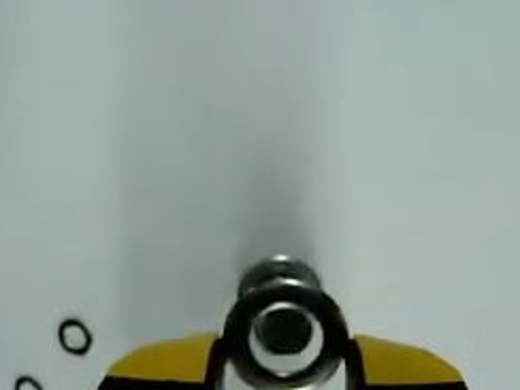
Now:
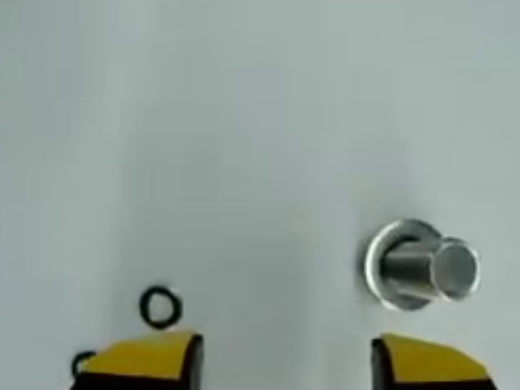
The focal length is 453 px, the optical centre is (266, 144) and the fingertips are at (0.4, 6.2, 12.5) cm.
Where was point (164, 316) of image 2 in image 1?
[79, 344]
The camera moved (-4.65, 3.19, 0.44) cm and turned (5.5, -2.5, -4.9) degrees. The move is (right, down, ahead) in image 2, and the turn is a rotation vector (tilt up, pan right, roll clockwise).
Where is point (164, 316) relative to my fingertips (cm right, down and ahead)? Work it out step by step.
Match in image 1: (79, 344)
Lens distortion: too large to triangulate
Depth ≈ 18.0 cm
Right of the camera ≈ -4.4 cm
Down from the camera ≈ 7.4 cm
From the fingertips = (right, down, depth) - fingertips = (-4.4, 7.4, 18.0) - (0.4, 6.2, 12.5) = (-4.8, 1.2, 5.5) cm
Between the fingers? no
